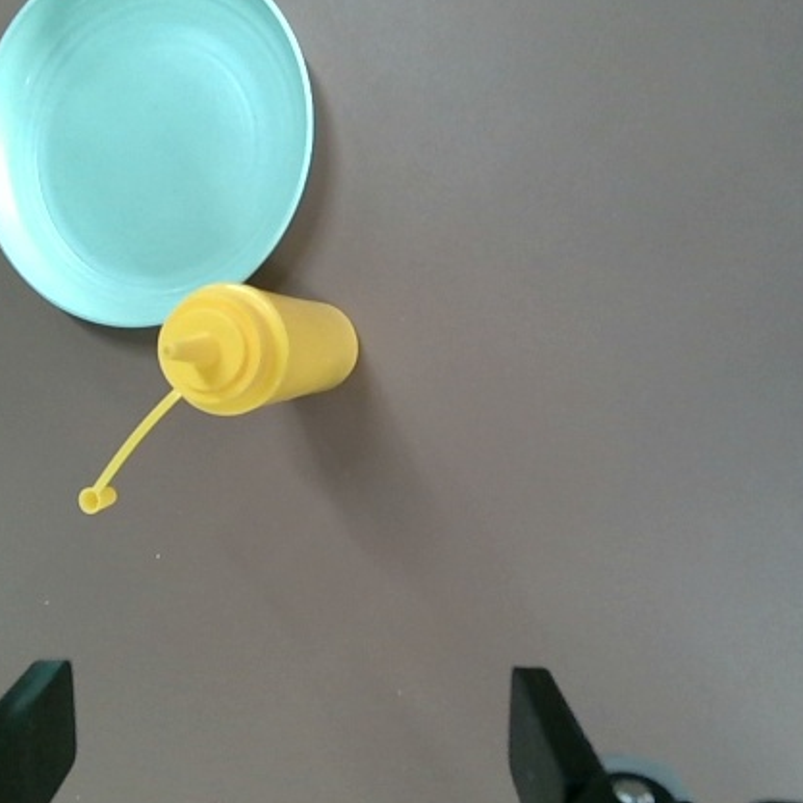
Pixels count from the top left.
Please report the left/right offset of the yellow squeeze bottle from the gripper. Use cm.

2.4 to the left

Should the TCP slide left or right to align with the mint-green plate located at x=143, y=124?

left

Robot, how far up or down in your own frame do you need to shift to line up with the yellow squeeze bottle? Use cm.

7.0 up

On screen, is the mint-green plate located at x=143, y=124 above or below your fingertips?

Above.

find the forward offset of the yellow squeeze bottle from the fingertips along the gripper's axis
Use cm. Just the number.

9.6

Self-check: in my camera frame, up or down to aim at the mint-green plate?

up

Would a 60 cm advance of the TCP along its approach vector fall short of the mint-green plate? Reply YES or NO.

NO.

